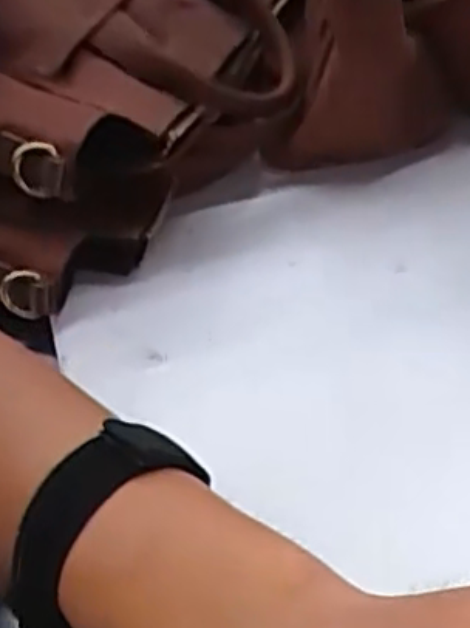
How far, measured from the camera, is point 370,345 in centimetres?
51.8

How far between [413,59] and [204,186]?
139 mm

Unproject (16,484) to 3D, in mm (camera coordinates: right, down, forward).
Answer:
(-73, 57, 315)

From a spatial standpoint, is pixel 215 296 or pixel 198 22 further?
pixel 198 22

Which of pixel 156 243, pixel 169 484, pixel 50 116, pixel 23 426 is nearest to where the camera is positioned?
pixel 169 484

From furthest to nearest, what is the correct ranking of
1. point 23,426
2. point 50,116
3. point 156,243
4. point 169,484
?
point 156,243
point 50,116
point 23,426
point 169,484

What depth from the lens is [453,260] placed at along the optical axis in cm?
53.2

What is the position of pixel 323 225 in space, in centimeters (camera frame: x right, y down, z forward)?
(5.1, -5.1, 56.0)

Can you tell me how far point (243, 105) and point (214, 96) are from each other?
1.8 cm

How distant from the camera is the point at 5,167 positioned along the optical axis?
49.1 centimetres

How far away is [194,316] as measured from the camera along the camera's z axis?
1.727ft

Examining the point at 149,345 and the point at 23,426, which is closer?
the point at 23,426

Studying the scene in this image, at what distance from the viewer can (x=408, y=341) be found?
520 mm

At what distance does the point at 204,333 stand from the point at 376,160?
0.176m

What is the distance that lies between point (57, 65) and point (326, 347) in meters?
0.204

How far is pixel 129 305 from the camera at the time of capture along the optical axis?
1.722 feet

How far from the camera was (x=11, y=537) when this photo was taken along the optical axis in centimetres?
31.2

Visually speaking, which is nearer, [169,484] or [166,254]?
[169,484]

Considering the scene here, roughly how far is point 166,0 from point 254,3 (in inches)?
2.37

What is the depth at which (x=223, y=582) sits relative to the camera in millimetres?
261

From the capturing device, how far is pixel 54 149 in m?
0.477

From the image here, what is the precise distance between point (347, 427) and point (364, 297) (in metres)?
0.071

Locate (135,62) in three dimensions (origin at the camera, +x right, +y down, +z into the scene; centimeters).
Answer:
(-5.6, -14.1, 54.9)
